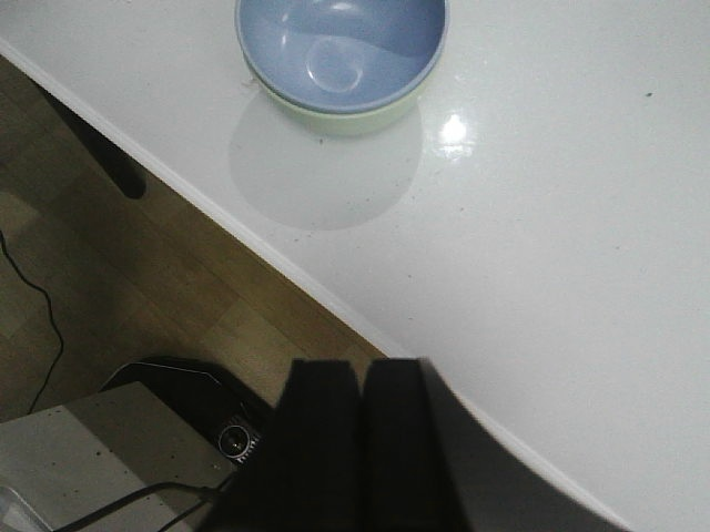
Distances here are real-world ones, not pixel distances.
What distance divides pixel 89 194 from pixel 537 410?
1.199 meters

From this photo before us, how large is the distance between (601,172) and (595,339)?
4.73 inches

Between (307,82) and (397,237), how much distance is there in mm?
141

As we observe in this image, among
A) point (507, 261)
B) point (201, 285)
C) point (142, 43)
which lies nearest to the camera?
point (507, 261)

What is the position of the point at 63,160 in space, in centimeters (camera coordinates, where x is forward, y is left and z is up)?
(130.0, 67.8, 22.0)

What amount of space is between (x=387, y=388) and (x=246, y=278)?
3.643 feet

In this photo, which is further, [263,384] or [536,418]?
[263,384]

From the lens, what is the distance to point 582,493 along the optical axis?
0.316 metres

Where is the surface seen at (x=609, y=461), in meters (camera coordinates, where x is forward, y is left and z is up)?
(0.322, -0.151, -0.122)

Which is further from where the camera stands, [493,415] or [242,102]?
[242,102]

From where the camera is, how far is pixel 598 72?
41.5 cm

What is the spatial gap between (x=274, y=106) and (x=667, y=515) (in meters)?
0.366

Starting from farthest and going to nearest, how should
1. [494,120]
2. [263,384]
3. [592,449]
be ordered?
[263,384] → [494,120] → [592,449]

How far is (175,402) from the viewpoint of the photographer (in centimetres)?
99.0

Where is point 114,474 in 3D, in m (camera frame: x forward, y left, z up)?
(0.651, 0.279, -0.262)

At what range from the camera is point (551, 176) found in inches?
15.21

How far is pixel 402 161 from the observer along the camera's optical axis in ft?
1.294

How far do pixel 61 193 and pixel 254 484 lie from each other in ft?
4.506

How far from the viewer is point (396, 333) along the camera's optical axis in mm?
352

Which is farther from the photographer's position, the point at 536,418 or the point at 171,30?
the point at 171,30

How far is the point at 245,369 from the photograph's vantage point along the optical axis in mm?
1123

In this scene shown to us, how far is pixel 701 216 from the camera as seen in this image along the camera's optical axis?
0.372 meters

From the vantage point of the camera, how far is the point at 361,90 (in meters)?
0.413
